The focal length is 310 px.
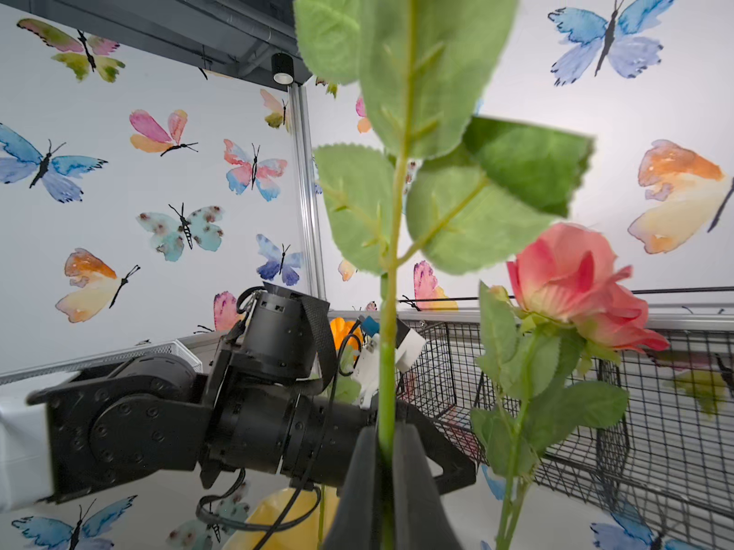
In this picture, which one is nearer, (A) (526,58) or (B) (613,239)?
(B) (613,239)

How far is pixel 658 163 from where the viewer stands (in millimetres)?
322

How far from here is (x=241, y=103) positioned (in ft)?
2.345

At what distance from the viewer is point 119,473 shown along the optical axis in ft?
0.564

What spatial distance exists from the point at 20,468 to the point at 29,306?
0.485 metres

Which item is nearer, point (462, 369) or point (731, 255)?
point (731, 255)

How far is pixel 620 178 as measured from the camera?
347 millimetres

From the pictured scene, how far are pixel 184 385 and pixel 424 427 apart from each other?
0.531 ft

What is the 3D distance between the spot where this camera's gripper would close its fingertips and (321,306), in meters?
0.142

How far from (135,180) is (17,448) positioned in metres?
0.557

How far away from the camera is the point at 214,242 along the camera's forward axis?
662mm

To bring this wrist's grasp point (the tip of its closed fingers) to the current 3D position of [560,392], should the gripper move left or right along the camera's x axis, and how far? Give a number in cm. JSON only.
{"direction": "right", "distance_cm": 14.9}

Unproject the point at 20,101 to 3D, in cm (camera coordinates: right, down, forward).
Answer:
(-53.5, -25.1, 49.9)

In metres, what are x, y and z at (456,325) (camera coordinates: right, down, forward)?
(0.143, 0.075, 0.484)

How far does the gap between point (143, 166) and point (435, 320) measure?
60.0 centimetres

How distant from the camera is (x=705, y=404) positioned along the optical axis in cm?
30.3

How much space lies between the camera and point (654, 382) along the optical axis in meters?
0.332

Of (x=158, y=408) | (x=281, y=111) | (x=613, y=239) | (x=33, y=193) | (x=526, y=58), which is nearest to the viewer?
(x=158, y=408)

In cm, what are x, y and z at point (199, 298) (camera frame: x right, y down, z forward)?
(-33.8, 4.4, 63.8)

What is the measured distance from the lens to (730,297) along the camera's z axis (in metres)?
0.289

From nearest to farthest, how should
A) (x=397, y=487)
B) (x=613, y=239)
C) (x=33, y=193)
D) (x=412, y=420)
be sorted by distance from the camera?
1. (x=397, y=487)
2. (x=412, y=420)
3. (x=613, y=239)
4. (x=33, y=193)

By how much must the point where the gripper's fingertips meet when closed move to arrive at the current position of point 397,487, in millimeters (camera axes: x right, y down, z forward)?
(2, -5, -25)

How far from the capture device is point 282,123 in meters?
0.771

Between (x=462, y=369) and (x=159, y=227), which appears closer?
(x=462, y=369)

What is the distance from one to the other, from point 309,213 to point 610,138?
60.4cm

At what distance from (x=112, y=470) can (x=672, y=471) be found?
503 mm

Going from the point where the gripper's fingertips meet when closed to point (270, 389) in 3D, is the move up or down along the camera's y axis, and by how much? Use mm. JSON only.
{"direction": "down", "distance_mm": 25}
